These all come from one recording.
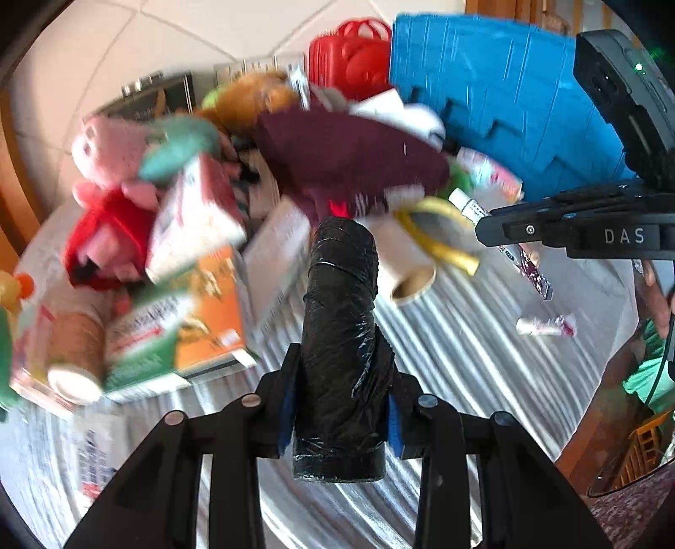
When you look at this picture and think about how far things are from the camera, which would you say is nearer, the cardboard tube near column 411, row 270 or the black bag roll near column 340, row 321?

black bag roll

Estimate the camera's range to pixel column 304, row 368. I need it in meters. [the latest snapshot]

0.101

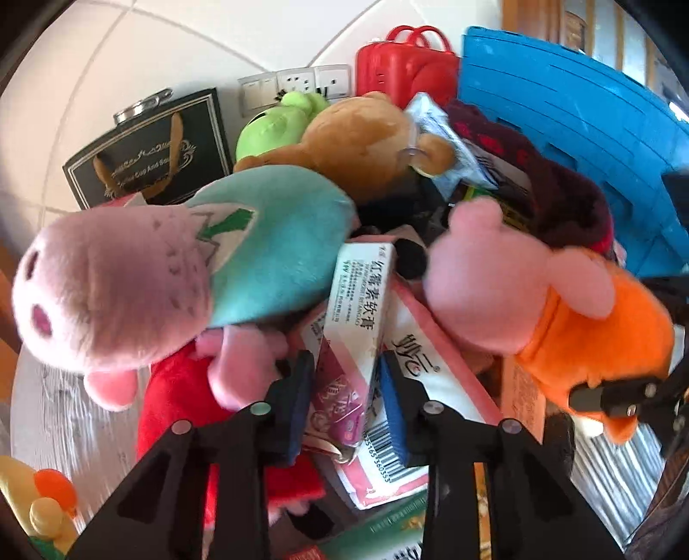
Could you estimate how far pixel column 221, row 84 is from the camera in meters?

0.344

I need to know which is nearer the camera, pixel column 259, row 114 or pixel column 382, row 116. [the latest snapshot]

pixel column 382, row 116

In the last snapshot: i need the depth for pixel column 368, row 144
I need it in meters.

0.184

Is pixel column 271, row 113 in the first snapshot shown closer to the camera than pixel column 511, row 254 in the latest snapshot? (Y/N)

N

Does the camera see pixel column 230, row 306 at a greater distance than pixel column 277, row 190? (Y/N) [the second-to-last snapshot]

N

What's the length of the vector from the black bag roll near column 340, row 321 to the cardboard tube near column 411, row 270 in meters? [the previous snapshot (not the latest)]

0.104

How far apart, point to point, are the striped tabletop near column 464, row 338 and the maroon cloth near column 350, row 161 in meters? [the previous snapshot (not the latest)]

0.204

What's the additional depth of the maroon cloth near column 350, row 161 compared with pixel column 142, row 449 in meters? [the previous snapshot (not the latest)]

0.201

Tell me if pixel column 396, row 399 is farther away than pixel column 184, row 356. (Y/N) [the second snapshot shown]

N

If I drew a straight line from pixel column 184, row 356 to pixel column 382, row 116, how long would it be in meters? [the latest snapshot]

0.216

